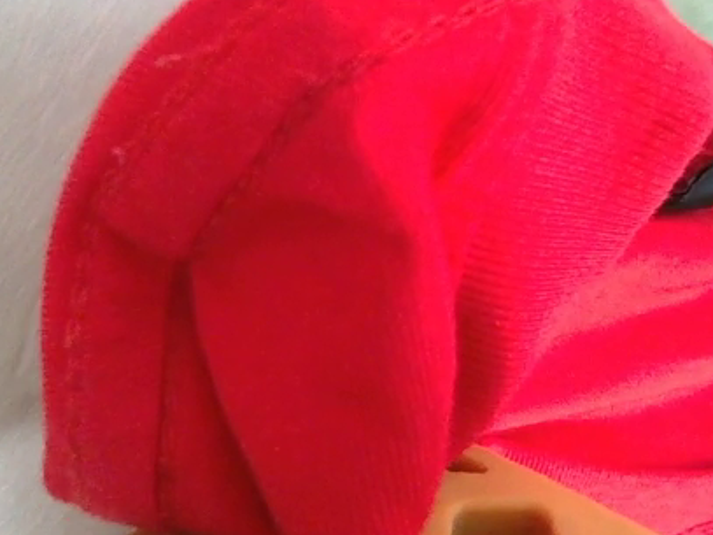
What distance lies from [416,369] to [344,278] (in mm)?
10

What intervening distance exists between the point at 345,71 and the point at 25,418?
0.247 feet

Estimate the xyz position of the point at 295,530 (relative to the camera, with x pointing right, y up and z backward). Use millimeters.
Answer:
(-5, -23, -63)

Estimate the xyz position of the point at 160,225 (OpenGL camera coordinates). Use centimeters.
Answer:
(-1.8, 0.4, -6.1)

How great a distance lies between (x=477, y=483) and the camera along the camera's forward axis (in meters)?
0.077

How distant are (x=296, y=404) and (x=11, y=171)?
58 mm

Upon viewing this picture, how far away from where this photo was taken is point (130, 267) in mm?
62

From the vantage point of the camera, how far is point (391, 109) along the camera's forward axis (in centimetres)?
5.9

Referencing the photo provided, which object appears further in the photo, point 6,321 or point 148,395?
point 6,321

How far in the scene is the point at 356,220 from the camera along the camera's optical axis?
2.34 inches

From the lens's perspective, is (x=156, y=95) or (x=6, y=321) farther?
(x=6, y=321)

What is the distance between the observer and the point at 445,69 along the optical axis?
61 millimetres

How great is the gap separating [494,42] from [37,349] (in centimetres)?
7.8

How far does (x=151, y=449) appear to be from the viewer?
0.215 feet

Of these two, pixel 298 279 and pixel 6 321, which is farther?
pixel 6 321

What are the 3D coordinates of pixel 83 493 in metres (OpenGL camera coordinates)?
(-0.026, -0.022, -0.068)

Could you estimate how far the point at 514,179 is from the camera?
6.6 centimetres

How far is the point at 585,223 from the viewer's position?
0.070 meters

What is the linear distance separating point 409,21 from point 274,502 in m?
0.044

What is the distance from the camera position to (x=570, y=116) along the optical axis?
6.7cm
